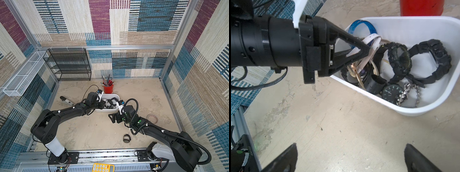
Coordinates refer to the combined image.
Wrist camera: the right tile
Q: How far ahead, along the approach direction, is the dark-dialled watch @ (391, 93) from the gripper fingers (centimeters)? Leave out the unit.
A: 11.6
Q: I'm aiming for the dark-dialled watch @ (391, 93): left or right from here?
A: right
